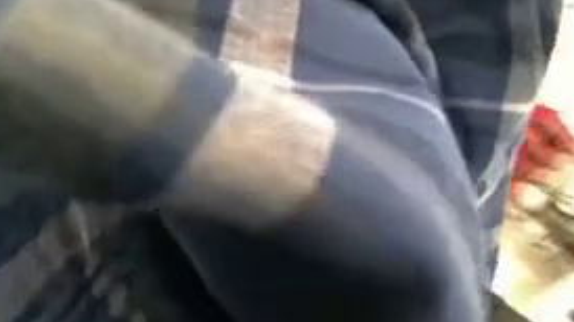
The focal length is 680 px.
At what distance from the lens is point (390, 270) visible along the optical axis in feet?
0.186

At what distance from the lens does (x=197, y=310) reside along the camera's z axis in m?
0.068

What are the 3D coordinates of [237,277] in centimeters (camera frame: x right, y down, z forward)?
(-0.4, 1.0, 5.8)

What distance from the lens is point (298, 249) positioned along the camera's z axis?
56mm

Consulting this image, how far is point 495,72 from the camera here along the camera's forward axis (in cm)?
9.6

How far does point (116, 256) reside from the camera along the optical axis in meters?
0.066

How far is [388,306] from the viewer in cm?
5.7

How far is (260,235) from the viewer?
0.056 metres

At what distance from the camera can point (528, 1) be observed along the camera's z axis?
0.094m

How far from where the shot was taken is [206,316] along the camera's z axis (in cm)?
6.8

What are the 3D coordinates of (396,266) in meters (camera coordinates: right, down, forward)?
(0.009, 0.009, 0.057)
